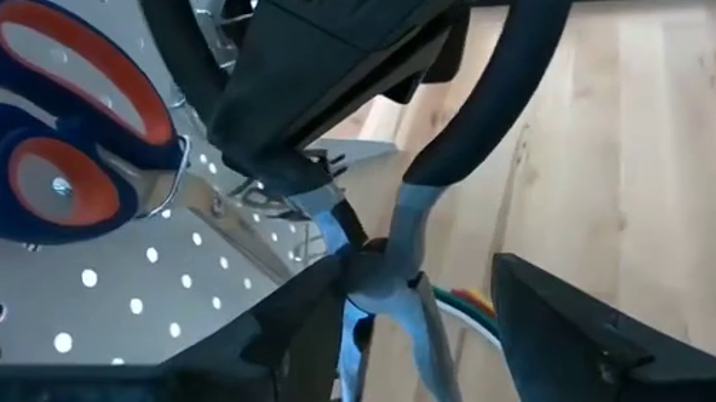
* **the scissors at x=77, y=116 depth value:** 15.8 cm
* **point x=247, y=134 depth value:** 10.6 cm
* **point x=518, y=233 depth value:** 39.5 cm
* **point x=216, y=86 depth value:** 10.6 cm
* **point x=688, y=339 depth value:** 30.6 cm
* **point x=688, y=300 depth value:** 32.1 cm
